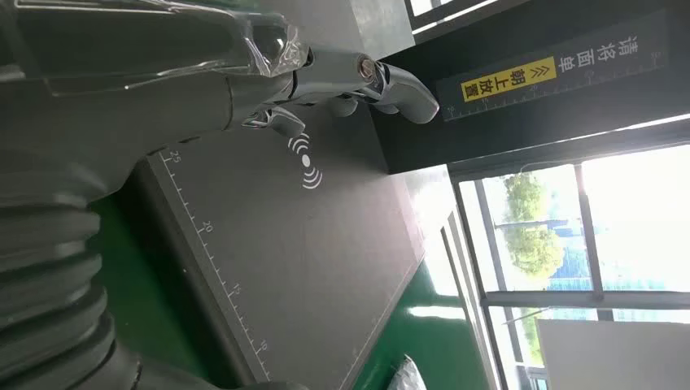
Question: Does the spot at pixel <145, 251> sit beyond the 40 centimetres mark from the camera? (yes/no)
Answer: No

